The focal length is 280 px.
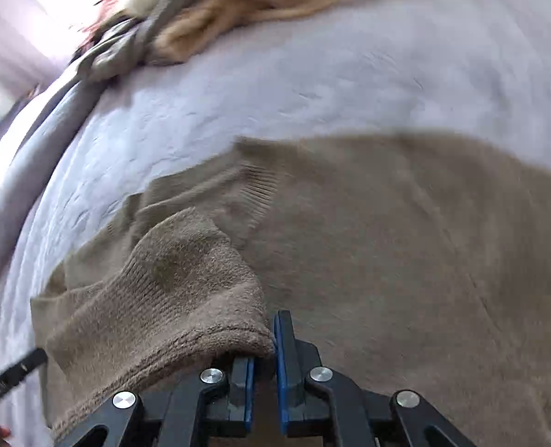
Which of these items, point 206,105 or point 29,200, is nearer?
point 206,105

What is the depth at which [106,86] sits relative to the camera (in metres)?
0.454

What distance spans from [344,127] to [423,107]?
6.5 cm

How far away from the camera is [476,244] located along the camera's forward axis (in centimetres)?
13.5

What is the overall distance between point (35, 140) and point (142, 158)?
0.348 metres

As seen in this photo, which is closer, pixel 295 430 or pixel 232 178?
pixel 295 430

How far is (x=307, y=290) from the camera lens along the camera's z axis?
0.529 feet

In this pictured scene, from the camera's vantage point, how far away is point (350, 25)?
0.244 metres

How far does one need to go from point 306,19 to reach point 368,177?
0.827 ft

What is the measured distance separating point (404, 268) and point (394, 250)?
1.2 centimetres

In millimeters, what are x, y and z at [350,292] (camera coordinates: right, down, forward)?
(42, 38, 152)

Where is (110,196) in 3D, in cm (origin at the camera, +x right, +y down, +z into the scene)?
(-17.8, -3.2, 26.9)

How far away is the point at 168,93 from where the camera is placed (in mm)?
312

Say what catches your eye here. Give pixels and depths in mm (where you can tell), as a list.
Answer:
- collar [256, 191]: 195 mm
- folded sleeve [177, 302]

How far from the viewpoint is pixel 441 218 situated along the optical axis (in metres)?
0.148

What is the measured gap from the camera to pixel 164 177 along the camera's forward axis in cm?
23.6

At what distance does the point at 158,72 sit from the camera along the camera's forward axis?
366 millimetres

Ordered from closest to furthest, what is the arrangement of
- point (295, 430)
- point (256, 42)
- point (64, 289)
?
point (295, 430), point (64, 289), point (256, 42)
